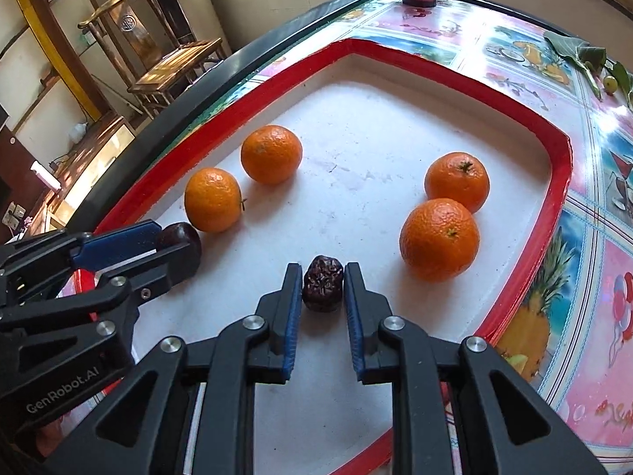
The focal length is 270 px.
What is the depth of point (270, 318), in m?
0.082
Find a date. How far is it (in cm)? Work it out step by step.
Pixel: (323, 283)
Opposite edges: (321, 312), (324, 255)
Span in the image = sqrt((324 - 321)^2 + (312 - 255)^2) = 57 px
Actual span: about 2.5 cm
Distance = focal length * actual span / span in the image = 270 * 2.5 / 57 = 11.8 cm
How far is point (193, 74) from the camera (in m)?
1.048
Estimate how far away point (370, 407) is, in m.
0.090
